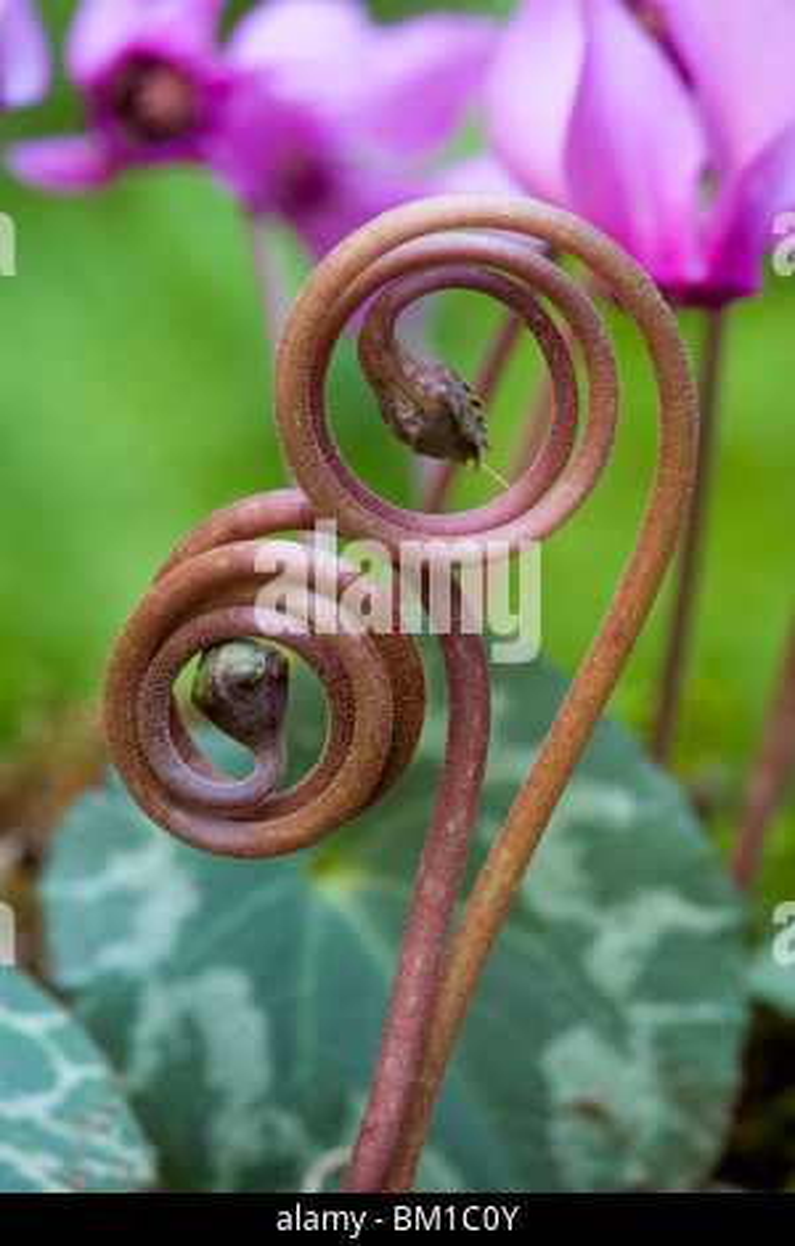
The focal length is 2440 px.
From where the picture was taken, the green leaf at (324, 950) is about 17.9 cm away.
Based on the photo, the length of the spiral coil at (385, 650) is estimated at 5.0 cm.
The pink flower petal at (422, 80) is approximately 0.9 cm in width.
The green leaf at (324, 950) is roughly 5.0 cm across.
Comparing how far the pink flower petal at (422, 80) and the dark flower bud at (245, 693) are from the camera, the nearer is the dark flower bud.
The spiral coil at (385, 650) measures 2.3 cm across.
The depth at the flower stem at (430, 910) is 12.7 cm.
